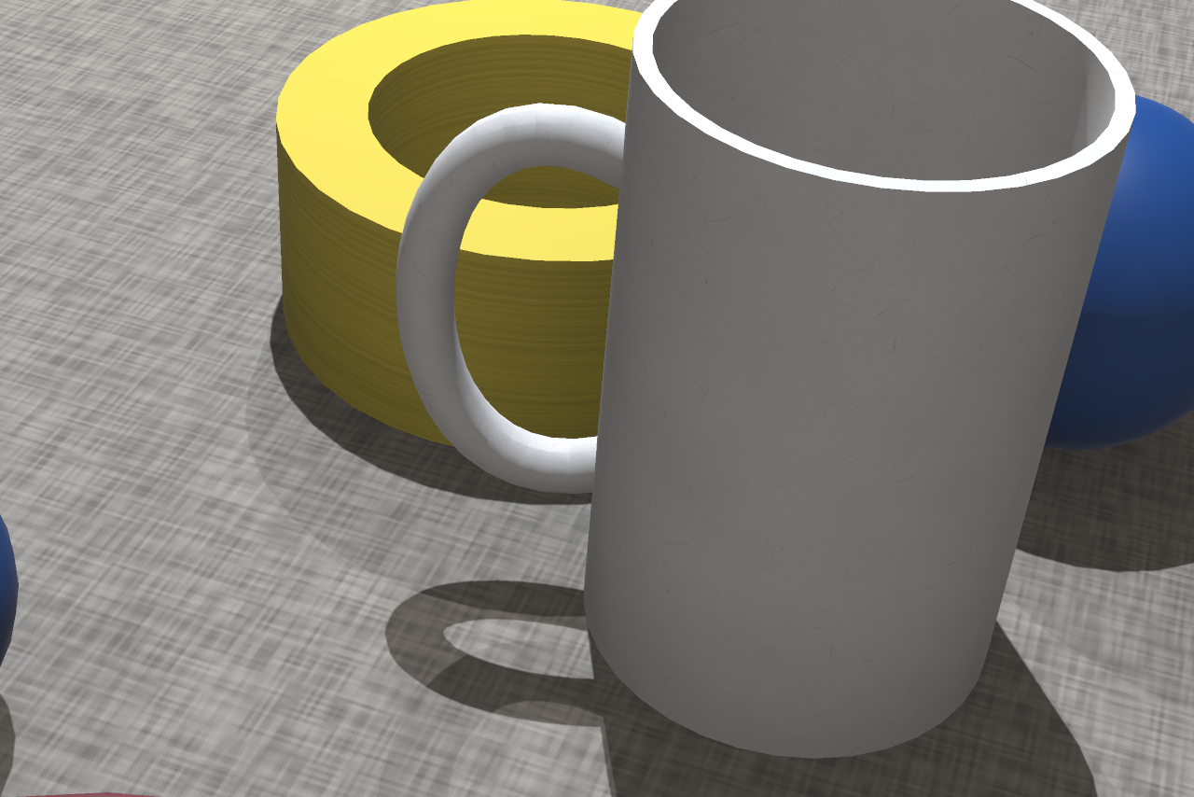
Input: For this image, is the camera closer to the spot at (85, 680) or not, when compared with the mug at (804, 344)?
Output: no
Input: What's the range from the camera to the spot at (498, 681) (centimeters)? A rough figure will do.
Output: approximately 33 centimeters
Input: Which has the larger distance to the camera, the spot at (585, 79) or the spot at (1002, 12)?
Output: the spot at (585, 79)
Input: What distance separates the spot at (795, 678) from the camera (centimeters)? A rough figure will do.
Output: approximately 31 centimeters
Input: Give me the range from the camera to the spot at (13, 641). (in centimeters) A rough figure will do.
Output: approximately 33 centimeters
